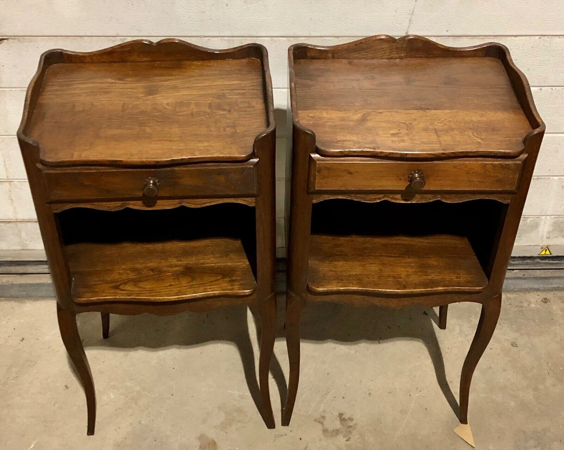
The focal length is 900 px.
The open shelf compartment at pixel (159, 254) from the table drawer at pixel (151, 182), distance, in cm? 24.4 cm
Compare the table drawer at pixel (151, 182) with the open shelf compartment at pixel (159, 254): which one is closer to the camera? The table drawer
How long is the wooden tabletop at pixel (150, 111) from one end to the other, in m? 0.376 m
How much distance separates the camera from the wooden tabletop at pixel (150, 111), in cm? 143.7 cm
